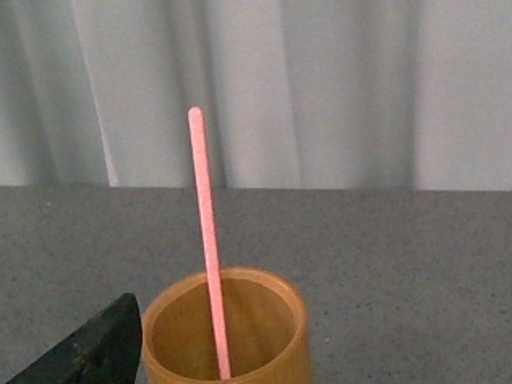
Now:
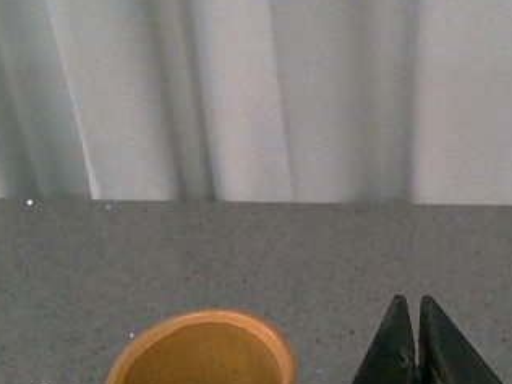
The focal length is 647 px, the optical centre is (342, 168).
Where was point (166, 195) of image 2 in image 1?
[180, 182]
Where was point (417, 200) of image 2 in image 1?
[419, 186]
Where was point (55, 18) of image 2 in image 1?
[78, 12]
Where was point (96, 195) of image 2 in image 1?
[113, 182]
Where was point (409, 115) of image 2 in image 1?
[411, 105]
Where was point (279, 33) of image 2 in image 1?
[288, 26]
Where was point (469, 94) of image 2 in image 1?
[468, 84]
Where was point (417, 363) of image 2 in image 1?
on the gripper
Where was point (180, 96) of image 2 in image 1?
[194, 87]
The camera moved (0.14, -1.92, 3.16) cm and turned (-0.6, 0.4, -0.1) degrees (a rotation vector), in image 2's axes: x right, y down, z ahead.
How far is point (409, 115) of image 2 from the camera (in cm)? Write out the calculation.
In image 1: (411, 105)
Lens distortion: small
Without the rotation = (411, 105) rotated by (0.6, -0.4, 0.1) degrees = (407, 98)
Disparity in y = 98 - 115 = -17 px
Pixels from centre = 98 - 168 = -70 px
Depth = (focal length · move down - pixels from centre · move ahead) / disparity = (647 · (-1.92) - (-70) · 3.16) / (-17) = (-1242.24 - (-221.2)) / (-17) = -1021.04 / (-17) = 60.1 cm
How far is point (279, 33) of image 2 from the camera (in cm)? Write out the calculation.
In image 1: (288, 26)
Lens distortion: small
Without the rotation = (288, 26) rotated by (0.6, -0.4, 0.1) degrees = (284, 19)
Disparity in y = 19 - 33 = -14 px
Pixels from centre = 19 - 168 = -149 px
Depth = (focal length · move down - pixels from centre · move ahead) / disparity = (647 · (-1.92) - (-149) · 3.16) / (-14) = (-1242.24 - (-470.84)) / (-14) = -771.4 / (-14) = 55.1 cm
